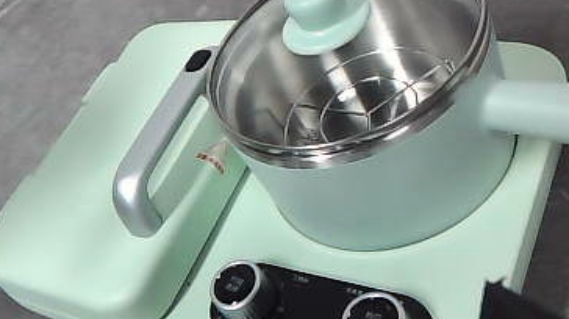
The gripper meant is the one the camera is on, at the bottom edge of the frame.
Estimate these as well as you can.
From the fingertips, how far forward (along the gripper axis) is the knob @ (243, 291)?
233 millimeters.
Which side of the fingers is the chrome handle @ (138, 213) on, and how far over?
49 millimeters left.
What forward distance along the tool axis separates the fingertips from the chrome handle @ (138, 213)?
278 millimeters.
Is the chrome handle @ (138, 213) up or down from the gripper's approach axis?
Down.
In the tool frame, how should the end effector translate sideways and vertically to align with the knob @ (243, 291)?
13 millimeters right, then 150 millimeters down.
